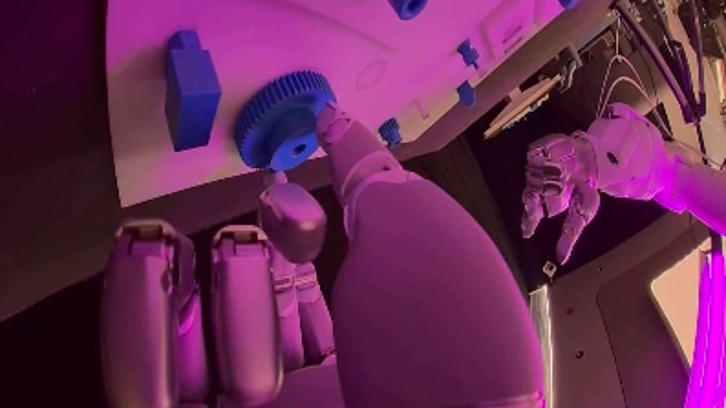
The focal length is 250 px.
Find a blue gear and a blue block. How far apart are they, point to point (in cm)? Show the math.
Blue gear: at (284, 119), depth ≈ 11.4 cm
Blue block: at (191, 86), depth ≈ 5.4 cm
Difference in the image plane ≈ 1.6 cm
Depth difference = 11.4 − 5.4 = 6.0 cm
Straight-line distance = √(difference in the image plane² + depth difference²) = √(1.6² + 6.0²) = 6.2 cm
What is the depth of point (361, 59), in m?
0.128
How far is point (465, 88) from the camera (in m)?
0.262
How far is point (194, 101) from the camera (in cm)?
5.5
